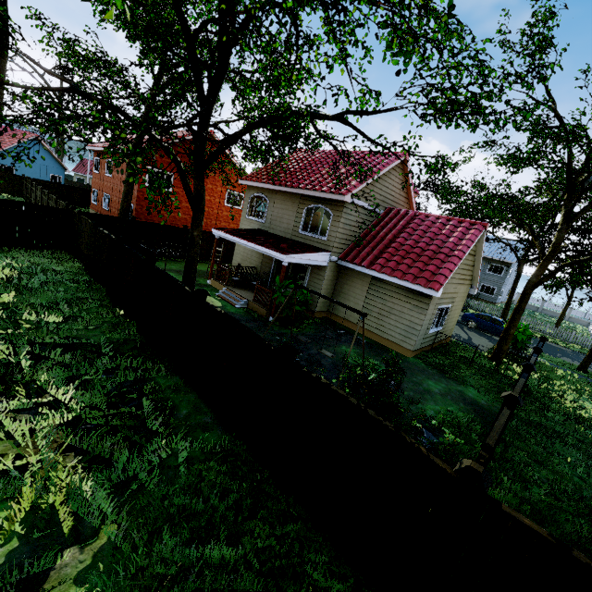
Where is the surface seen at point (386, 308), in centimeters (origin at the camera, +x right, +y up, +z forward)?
(432, -60, 1417)

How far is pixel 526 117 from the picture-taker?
18.2ft

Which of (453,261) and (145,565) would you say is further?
(453,261)

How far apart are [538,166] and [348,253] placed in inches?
450

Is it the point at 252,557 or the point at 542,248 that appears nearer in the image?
the point at 252,557

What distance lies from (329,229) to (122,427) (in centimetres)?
1206

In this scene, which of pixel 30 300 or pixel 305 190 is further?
pixel 305 190

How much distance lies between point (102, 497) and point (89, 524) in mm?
341

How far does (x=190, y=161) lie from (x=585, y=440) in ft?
86.3

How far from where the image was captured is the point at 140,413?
630cm

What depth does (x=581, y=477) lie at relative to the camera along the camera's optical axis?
7.91 meters

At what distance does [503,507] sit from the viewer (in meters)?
3.07

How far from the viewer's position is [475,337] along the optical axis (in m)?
21.0

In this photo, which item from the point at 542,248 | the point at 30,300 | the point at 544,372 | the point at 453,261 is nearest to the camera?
the point at 30,300

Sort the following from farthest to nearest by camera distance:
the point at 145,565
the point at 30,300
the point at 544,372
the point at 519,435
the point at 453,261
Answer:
the point at 544,372
the point at 453,261
the point at 30,300
the point at 519,435
the point at 145,565

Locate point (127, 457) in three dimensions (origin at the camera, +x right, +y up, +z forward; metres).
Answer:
(-3.03, -2.90, 5.32)

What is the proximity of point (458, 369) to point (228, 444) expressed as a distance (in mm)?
11612

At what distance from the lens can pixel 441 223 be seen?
14.8 metres

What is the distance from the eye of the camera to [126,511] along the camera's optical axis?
4.27 metres

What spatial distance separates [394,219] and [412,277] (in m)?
4.57

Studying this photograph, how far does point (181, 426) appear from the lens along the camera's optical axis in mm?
6195

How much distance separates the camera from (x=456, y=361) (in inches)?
575

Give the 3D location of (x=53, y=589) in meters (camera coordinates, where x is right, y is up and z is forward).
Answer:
(-2.79, -3.37, 3.40)
